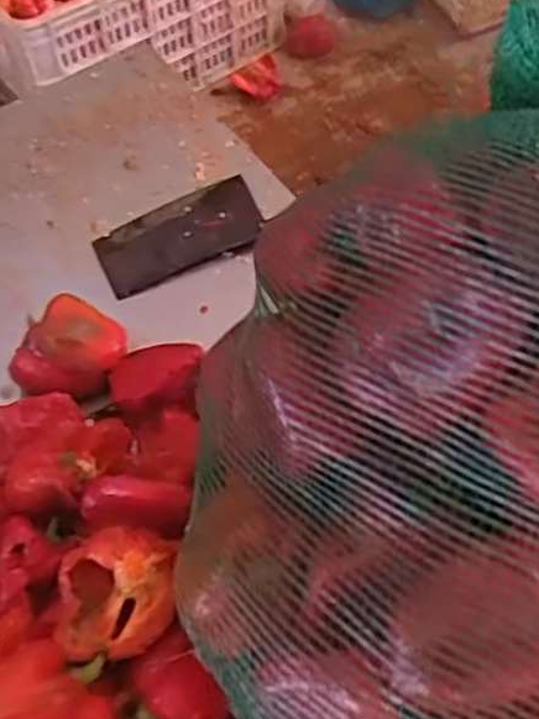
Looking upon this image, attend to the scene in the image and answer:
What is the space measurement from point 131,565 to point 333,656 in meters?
0.221

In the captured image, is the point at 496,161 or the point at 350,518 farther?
the point at 350,518

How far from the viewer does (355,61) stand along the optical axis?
1.522m

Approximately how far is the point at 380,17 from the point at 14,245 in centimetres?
106.2

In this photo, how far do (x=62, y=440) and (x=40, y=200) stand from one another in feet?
1.045

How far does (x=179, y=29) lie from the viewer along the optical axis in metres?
1.339

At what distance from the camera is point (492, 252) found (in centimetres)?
38.3

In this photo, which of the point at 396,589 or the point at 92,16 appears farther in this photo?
the point at 92,16

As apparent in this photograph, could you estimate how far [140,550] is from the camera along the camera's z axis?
0.606m

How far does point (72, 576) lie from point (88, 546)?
0.023 metres

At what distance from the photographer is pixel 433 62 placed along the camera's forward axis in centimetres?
148.7

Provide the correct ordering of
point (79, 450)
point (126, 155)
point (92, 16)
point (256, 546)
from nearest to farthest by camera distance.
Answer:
1. point (256, 546)
2. point (79, 450)
3. point (126, 155)
4. point (92, 16)

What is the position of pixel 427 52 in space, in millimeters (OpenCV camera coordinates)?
(305, -595, 1505)

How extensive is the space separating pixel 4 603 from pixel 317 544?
269 millimetres

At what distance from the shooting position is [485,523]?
0.411 metres

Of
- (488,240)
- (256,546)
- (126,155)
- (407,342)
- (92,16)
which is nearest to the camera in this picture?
(488,240)

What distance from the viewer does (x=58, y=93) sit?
0.932 meters

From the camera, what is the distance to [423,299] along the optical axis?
0.421 metres

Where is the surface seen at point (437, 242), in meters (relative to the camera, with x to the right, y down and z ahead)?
(0.087, -0.061, 0.409)

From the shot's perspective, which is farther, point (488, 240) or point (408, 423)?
point (408, 423)

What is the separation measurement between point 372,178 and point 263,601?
251mm

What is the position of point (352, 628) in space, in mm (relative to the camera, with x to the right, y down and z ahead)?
(44, 141, 425)

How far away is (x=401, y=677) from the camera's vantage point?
404 millimetres
